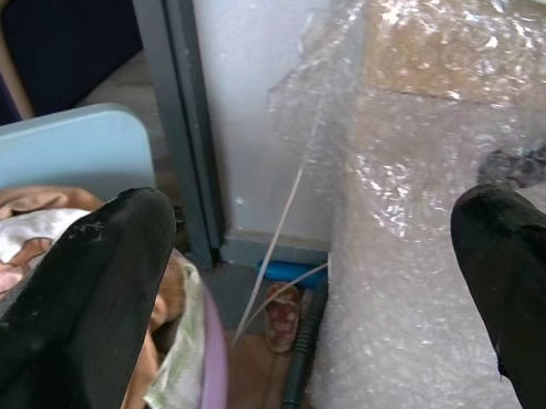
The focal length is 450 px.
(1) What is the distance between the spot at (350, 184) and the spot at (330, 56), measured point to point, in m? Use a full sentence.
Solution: The vector from the spot at (350, 184) to the spot at (330, 56) has a length of 0.060 meters.
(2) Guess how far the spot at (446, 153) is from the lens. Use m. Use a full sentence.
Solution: Relative to the camera, the spot at (446, 153) sits at a depth of 0.181 meters.
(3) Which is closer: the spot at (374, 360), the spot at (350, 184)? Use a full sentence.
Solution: Comparing the spot at (374, 360) and the spot at (350, 184), the smaller distance from the camera belongs to the spot at (350, 184).
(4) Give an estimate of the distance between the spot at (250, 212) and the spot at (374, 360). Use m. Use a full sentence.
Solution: Taking depth into account, the spot at (250, 212) and the spot at (374, 360) are 0.772 meters apart.
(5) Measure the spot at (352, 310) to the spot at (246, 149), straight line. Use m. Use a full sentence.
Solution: The spot at (352, 310) and the spot at (246, 149) sit about 0.676 meters from each other.
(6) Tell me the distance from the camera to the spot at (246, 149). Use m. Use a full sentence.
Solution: The distance from the camera to the spot at (246, 149) comes out to 0.904 meters.
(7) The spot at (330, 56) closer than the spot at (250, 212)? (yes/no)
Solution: yes
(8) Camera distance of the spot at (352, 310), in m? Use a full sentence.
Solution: Looking through the camera, the spot at (352, 310) is about 0.257 meters away.
